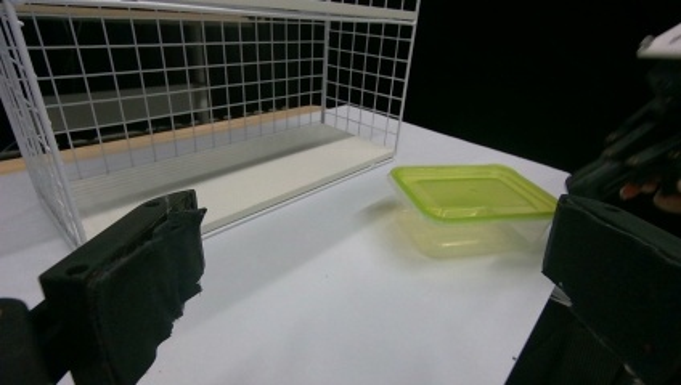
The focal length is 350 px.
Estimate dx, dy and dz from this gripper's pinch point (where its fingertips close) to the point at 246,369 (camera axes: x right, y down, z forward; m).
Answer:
(-0.067, 0.100, 0.097)

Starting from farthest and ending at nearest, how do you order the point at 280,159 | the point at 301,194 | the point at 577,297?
the point at 280,159 → the point at 301,194 → the point at 577,297

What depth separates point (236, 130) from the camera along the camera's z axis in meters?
0.567

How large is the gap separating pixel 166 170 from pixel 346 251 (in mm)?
233

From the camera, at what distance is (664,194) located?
0.958 ft

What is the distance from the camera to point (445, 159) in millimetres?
540

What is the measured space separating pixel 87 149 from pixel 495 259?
0.514 metres

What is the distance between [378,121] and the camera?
676mm

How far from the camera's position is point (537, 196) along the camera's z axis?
13.53 inches

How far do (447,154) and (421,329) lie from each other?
0.366m

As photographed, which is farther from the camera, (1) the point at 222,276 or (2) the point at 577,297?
(1) the point at 222,276

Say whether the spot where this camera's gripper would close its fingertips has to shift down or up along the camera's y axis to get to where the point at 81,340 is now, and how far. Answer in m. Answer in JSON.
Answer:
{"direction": "down", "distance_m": 0.018}

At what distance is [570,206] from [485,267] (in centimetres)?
25.7

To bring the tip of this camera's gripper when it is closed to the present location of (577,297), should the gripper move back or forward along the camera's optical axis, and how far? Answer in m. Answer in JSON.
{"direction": "back", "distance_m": 0.035}

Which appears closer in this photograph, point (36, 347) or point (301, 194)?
point (36, 347)

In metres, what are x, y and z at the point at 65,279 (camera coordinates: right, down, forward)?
(-0.044, 0.014, 0.056)

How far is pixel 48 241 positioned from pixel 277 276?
0.662 ft

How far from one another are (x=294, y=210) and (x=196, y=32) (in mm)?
321

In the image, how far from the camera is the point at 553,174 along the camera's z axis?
52.5 centimetres

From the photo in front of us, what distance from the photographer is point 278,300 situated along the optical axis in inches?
10.31

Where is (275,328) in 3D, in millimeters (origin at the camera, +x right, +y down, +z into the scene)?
(-45, 93, 239)

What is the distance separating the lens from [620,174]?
26.2 cm

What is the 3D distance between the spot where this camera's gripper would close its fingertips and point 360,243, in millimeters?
226

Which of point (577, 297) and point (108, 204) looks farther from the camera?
point (108, 204)

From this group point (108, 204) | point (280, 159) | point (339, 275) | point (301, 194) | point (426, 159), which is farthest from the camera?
point (426, 159)

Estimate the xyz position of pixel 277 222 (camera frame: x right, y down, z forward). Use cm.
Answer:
(-6.5, 3.0, 35.5)

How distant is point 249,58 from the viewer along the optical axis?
1.919 ft
